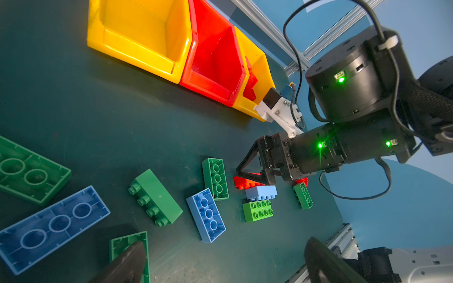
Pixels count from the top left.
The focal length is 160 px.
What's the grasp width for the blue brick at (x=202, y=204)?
0.036 meters

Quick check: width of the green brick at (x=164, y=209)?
0.032 meters

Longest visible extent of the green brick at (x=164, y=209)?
0.062 meters

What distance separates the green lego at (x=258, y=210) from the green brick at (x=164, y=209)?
0.181 meters

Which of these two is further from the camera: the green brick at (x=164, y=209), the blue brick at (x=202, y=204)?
the blue brick

